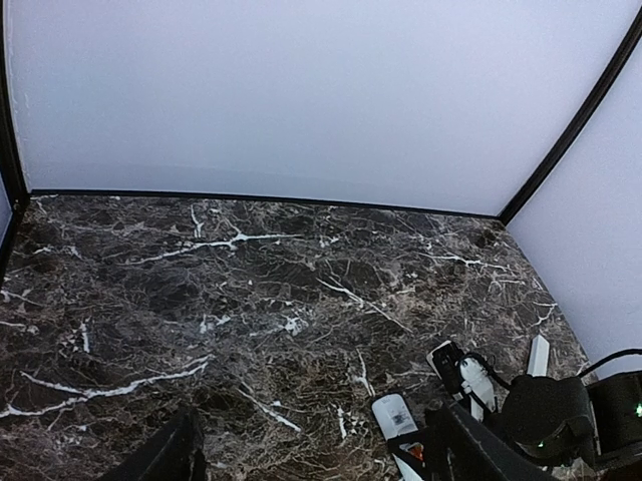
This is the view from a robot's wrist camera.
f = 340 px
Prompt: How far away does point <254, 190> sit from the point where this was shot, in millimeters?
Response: 616 millimeters

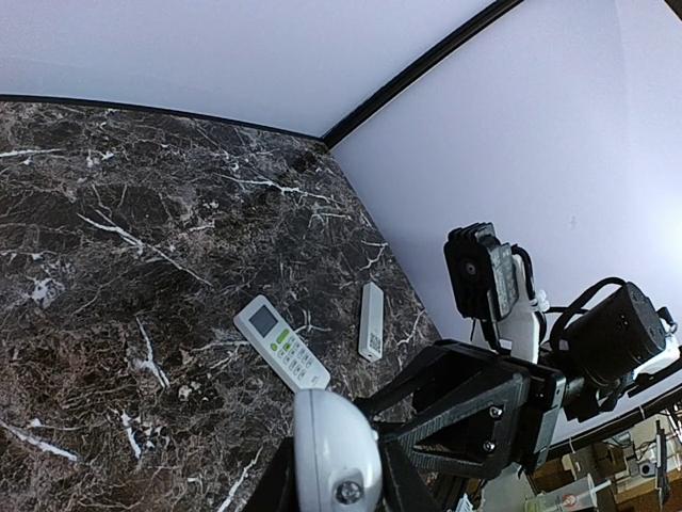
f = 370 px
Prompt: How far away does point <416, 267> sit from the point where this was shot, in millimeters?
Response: 889 millimeters

